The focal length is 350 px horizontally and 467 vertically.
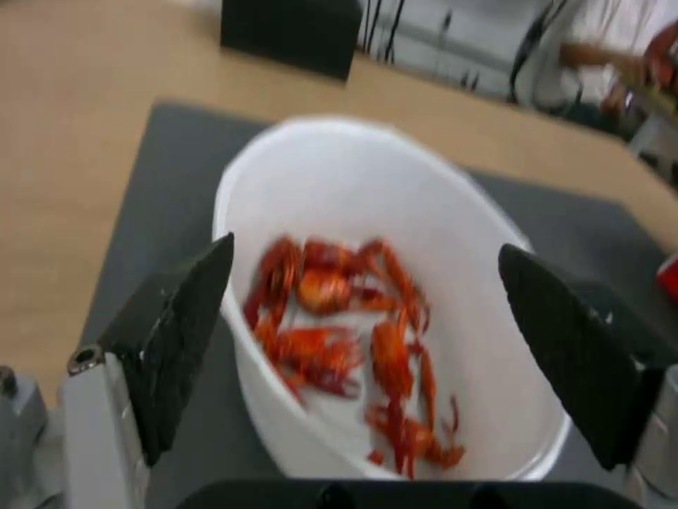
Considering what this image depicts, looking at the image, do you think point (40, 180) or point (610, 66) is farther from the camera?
point (610, 66)

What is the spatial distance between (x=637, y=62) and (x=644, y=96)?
125 millimetres

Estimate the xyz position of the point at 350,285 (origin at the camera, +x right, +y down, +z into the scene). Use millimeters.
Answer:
(9, 19, 287)

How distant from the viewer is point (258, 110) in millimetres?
473

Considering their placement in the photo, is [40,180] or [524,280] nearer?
[524,280]

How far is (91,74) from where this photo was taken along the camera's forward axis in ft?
1.339

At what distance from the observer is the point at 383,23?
9.345 feet

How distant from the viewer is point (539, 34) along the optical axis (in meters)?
1.938

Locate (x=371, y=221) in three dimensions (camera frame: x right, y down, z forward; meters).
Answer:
(0.030, -0.023, 0.321)

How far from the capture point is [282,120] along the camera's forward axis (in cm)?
47.6

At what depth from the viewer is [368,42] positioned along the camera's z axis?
9.339 ft

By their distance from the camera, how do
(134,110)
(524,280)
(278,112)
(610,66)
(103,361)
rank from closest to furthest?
(103,361) → (524,280) → (134,110) → (278,112) → (610,66)

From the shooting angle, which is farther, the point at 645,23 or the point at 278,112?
the point at 645,23

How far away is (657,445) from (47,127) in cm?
46.3

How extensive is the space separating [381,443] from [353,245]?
0.135 m

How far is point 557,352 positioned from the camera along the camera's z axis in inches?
3.78

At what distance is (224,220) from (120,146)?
232mm

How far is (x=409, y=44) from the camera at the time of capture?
2.958 metres

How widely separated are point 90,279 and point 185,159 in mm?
142

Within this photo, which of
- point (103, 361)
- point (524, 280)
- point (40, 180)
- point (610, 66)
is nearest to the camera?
point (103, 361)

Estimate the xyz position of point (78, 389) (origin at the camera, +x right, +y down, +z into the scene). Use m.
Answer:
(-0.052, 0.020, 0.068)

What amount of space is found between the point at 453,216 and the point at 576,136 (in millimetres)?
755

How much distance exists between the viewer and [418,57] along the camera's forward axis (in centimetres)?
302.1
